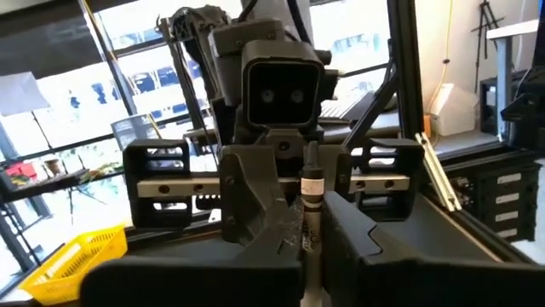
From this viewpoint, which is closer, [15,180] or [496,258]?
[496,258]

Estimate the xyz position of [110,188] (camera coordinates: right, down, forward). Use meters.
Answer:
(-1.831, 0.364, 3.045)

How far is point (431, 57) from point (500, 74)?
0.63 meters

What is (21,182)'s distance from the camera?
1905 millimetres

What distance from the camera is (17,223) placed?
2453mm

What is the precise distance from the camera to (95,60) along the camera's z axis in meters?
2.92

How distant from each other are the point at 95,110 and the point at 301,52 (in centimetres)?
353.5

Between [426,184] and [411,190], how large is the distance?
0.42 metres

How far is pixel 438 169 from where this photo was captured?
497 millimetres

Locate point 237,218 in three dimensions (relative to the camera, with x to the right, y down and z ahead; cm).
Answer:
(-2.1, 3.4, 15.1)

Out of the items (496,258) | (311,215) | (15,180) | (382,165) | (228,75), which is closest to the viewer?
(311,215)

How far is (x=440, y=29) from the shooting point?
106.55 inches

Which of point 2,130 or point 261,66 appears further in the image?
point 2,130

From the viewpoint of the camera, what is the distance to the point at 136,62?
2.96 metres

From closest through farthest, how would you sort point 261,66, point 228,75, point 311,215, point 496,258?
point 311,215, point 261,66, point 228,75, point 496,258

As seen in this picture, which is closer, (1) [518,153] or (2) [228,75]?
(2) [228,75]

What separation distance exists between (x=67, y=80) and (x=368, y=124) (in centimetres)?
347.9

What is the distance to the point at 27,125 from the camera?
2.98m

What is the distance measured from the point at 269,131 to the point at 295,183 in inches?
1.39

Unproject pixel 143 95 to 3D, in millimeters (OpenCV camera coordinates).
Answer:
(-1457, -676, 3043)

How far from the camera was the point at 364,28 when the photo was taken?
9.752ft

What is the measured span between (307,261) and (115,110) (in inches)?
138.19

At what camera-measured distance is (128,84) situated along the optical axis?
300.7 centimetres
